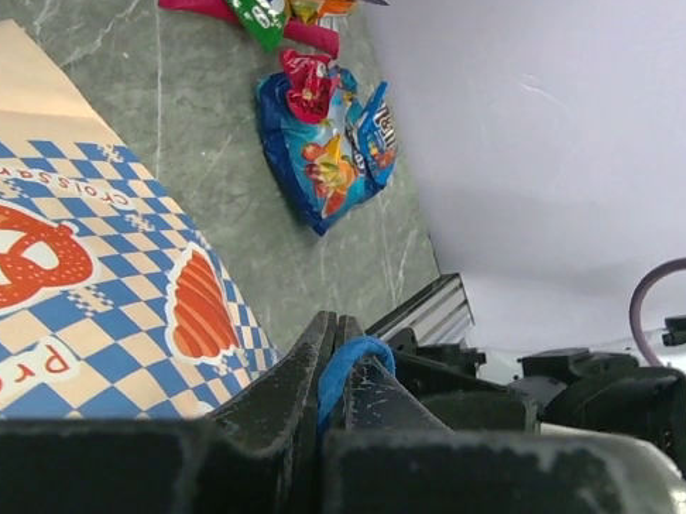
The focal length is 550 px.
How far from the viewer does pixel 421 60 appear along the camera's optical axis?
84.6cm

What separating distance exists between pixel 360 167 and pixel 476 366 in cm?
26.6

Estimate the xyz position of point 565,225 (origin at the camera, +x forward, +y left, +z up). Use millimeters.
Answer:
(795, -325, 46)

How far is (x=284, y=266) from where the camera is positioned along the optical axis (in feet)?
1.982

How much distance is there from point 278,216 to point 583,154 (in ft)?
1.443

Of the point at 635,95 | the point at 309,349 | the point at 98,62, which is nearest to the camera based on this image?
the point at 309,349

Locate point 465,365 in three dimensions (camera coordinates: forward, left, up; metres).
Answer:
(0.581, -0.130, -0.114)

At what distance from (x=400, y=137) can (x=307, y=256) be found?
13.61 inches

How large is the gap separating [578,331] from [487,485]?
880 mm

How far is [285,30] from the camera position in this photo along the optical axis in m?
0.641

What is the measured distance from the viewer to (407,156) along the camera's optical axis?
906 millimetres

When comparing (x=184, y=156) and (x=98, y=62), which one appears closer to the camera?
(x=98, y=62)

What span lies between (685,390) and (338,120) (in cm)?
45.5

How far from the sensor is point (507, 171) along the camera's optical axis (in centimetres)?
82.1

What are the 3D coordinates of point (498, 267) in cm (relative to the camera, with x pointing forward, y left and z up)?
(87.3, -24.9, -1.7)

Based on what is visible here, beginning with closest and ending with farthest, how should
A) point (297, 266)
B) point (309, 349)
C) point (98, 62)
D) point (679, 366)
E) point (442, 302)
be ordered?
point (309, 349) < point (679, 366) < point (98, 62) < point (297, 266) < point (442, 302)

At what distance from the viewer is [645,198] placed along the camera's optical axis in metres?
0.724

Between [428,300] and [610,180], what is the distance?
1.002 ft

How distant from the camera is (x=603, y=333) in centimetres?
81.1

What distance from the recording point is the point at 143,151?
0.488 meters

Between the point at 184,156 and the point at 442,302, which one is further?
the point at 442,302

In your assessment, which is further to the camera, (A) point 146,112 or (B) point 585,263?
(B) point 585,263

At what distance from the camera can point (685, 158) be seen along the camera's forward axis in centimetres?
68.5
